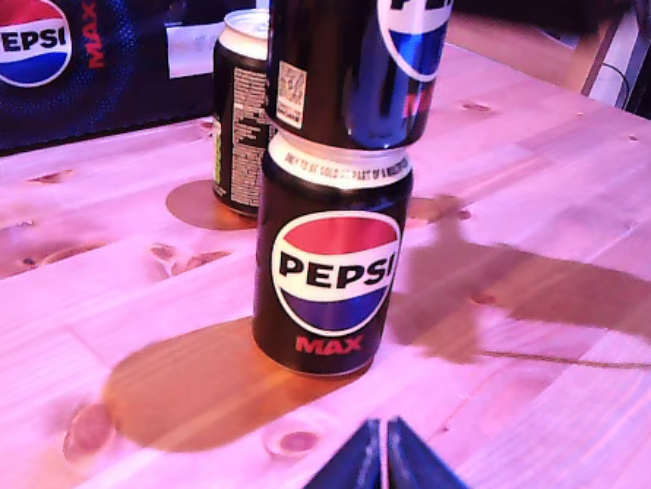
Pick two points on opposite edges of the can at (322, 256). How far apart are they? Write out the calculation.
True size ≈ 5.9 cm
Endpoints: (257, 247), (395, 267)
Apparent size = sqrt((395 - 257)^2 + (267 - 247)^2) = 139 px
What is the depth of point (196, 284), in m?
0.36
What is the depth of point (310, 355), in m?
0.30
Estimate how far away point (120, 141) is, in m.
0.49
